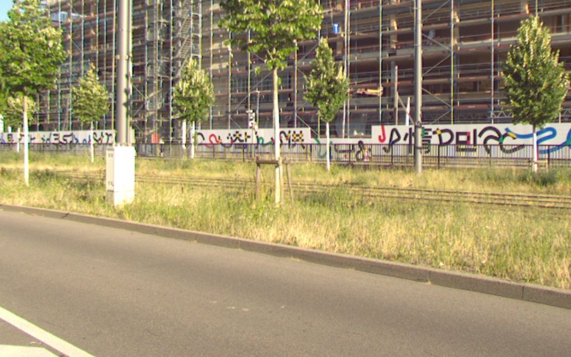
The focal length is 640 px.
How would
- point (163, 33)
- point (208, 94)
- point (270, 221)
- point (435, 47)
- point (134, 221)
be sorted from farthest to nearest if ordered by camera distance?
point (163, 33)
point (435, 47)
point (208, 94)
point (134, 221)
point (270, 221)

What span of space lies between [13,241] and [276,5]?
6936mm

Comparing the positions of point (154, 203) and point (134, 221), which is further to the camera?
point (154, 203)

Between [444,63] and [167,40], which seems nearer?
[444,63]

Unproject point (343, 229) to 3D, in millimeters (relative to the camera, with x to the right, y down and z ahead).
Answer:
(843, 716, 9350)

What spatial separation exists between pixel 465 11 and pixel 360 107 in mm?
11239

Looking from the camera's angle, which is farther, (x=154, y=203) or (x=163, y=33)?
(x=163, y=33)

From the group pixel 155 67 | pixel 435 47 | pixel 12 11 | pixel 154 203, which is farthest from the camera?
pixel 155 67

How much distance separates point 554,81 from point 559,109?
3.70 feet

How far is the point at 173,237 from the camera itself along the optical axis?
968 centimetres

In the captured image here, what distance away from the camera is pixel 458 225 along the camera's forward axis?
34.7 feet

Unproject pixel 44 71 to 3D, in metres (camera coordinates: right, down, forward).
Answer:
(-7.13, -3.09, 19.05)

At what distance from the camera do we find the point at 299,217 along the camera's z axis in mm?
10908

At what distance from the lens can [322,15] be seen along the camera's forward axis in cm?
1294

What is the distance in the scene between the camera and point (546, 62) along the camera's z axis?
23.3 m

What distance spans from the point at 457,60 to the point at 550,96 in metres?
28.3

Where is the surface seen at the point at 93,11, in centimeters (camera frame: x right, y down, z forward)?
(-2383, -2015, 7920)

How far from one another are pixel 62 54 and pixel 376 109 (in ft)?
119

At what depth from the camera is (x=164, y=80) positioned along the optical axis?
2709 inches

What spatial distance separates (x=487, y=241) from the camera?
8.78 metres

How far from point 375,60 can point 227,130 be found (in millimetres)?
18962

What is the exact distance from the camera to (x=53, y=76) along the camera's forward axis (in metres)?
19.9

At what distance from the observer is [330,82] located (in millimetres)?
30428
